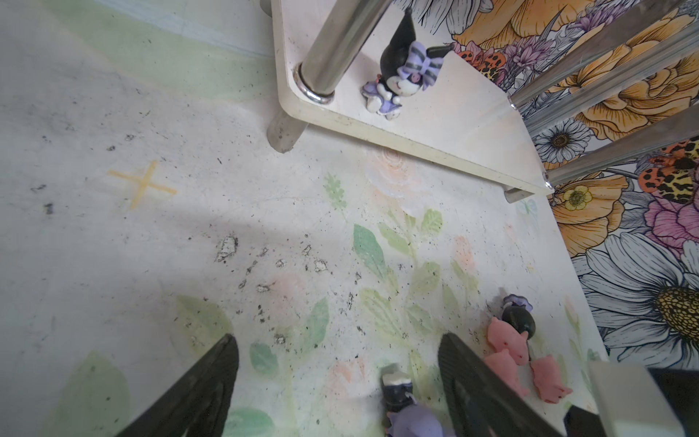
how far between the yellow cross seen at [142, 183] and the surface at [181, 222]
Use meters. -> 0.030 m
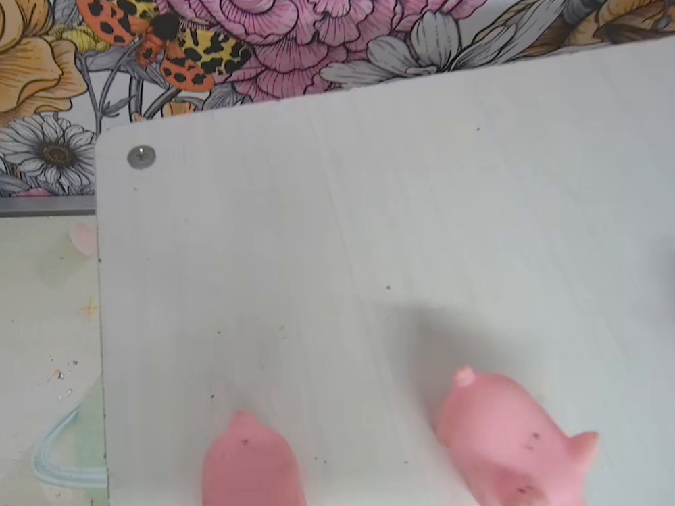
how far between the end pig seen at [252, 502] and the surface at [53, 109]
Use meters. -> 0.510 m
